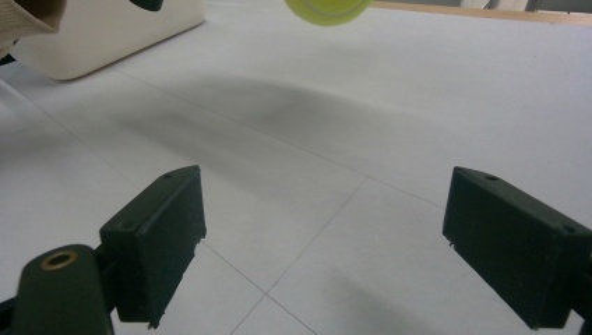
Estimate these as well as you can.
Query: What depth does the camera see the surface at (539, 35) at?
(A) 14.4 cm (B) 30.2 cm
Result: (B)
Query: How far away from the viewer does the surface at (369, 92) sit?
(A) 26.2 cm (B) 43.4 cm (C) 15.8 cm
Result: (A)
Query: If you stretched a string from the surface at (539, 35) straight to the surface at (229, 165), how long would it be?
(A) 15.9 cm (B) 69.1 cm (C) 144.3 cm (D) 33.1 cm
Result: (D)
